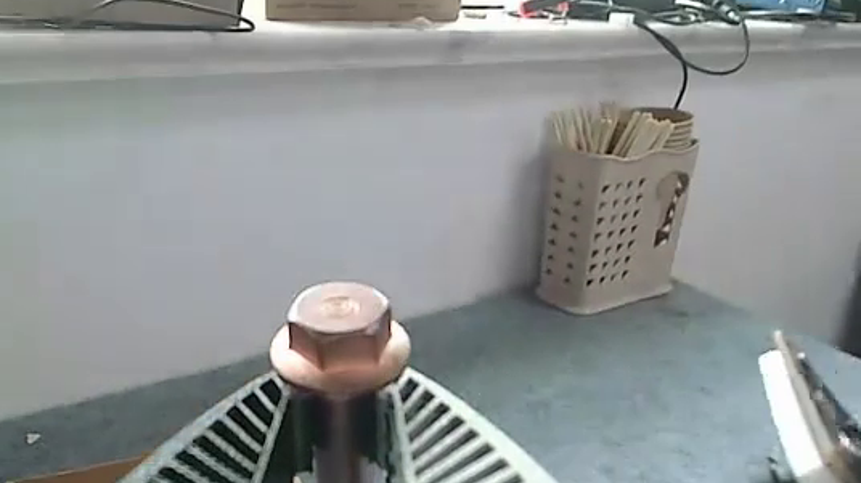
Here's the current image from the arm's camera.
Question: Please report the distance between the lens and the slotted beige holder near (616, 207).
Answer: About 0.650 metres

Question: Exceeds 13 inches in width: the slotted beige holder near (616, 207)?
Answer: Nope

